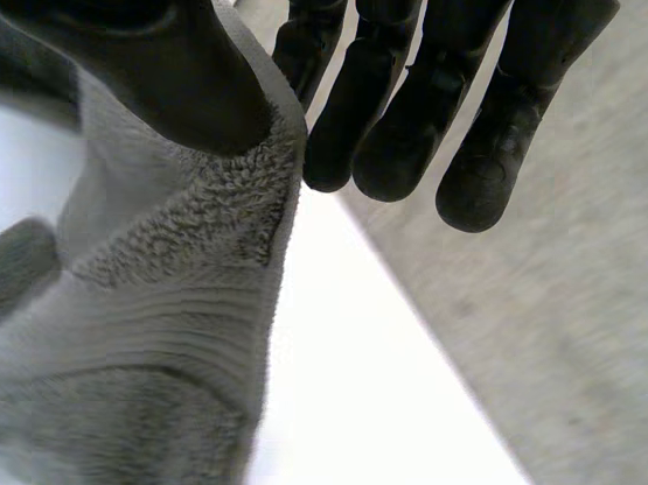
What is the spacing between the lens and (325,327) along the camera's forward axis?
57.5cm

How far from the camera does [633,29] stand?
55.9 centimetres

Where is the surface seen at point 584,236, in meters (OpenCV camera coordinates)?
(0.343, -0.008, 0.600)

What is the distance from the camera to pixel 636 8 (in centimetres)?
55.6

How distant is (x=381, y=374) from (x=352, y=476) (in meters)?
0.149

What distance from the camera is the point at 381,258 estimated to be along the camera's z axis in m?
0.783

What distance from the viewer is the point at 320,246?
0.684 m

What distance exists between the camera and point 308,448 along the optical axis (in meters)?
0.447

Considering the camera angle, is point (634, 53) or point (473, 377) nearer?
point (634, 53)

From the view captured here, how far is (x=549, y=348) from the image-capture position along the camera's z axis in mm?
630

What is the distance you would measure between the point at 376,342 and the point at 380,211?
24.7 centimetres

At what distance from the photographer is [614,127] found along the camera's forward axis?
0.575m

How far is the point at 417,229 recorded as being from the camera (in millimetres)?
744

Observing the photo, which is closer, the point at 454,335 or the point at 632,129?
the point at 632,129

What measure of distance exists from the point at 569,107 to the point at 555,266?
0.703 feet

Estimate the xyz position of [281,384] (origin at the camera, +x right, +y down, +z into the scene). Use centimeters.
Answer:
(-4.3, 14.4, 47.2)

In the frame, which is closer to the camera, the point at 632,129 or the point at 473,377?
the point at 632,129

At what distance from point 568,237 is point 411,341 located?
25.9 cm

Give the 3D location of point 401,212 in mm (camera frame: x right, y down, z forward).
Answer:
(127, -49, 761)

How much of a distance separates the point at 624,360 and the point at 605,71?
37.0 cm

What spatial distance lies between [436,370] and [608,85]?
0.448m
